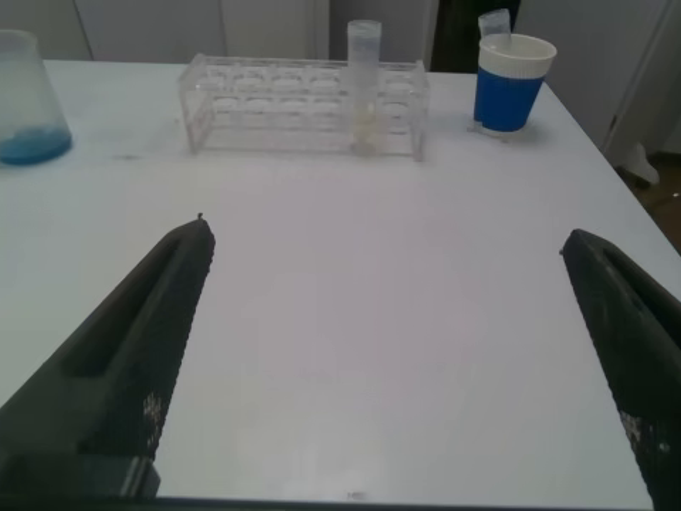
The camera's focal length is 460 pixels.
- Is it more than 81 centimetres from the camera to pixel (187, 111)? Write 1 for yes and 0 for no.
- 0
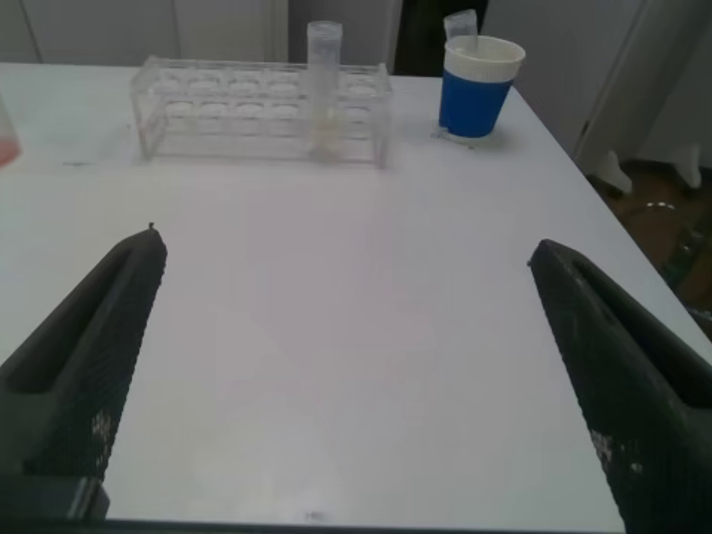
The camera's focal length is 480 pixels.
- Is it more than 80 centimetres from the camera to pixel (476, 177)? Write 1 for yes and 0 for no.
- 0
